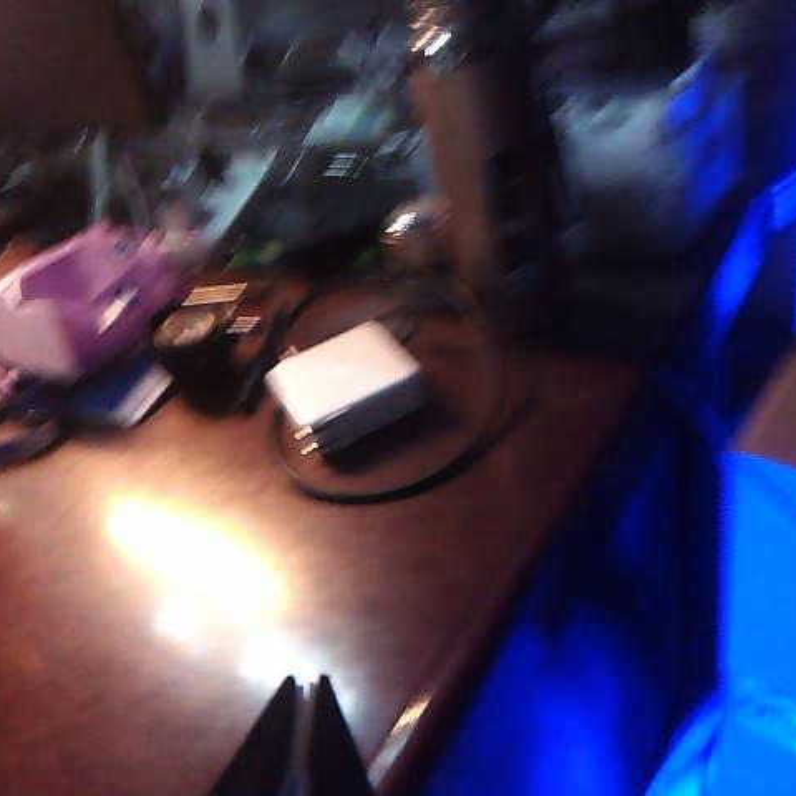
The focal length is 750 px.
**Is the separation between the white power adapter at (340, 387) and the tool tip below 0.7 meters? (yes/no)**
yes

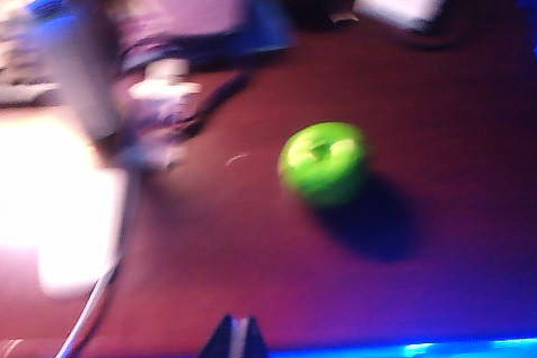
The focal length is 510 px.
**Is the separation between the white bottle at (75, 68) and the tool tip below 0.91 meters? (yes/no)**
yes

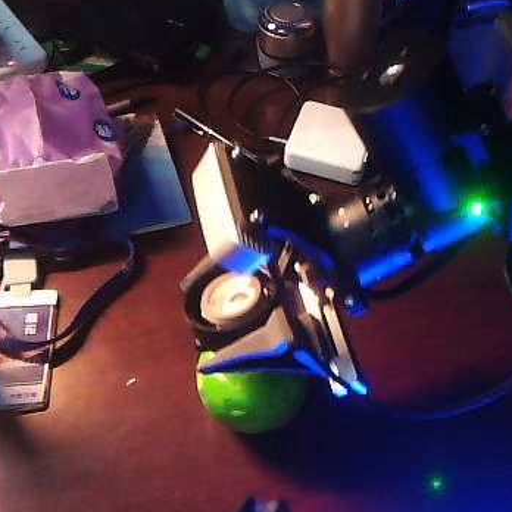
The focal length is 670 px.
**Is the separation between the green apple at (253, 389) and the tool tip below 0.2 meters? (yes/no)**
no

